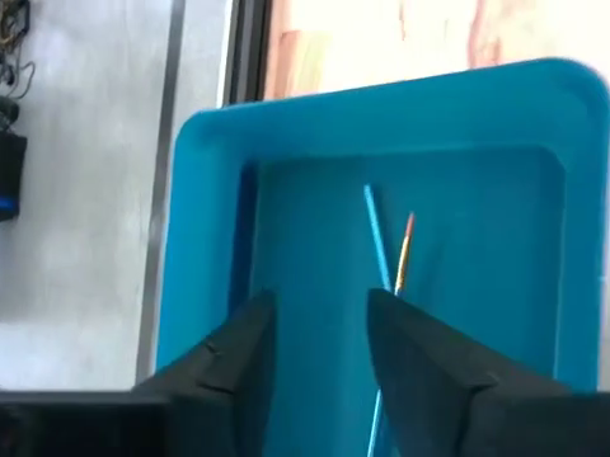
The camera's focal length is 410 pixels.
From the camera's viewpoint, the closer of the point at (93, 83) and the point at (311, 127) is the point at (311, 127).
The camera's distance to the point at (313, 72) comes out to 257 mm.
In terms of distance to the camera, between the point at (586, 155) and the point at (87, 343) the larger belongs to the point at (87, 343).
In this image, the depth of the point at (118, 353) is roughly 1684 mm.
